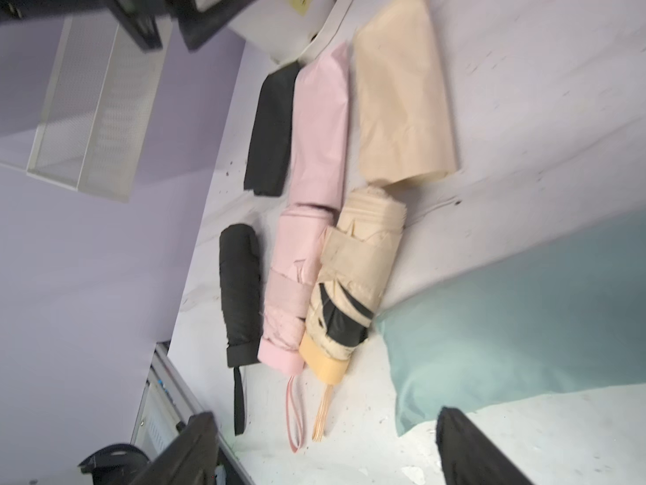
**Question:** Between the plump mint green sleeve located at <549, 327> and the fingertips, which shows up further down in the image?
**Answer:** The fingertips.

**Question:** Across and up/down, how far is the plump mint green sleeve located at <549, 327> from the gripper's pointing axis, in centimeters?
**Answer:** Right 13.4 centimeters / down 2.6 centimeters.

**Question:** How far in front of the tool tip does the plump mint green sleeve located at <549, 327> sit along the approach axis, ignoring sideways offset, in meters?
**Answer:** 0.081 meters.

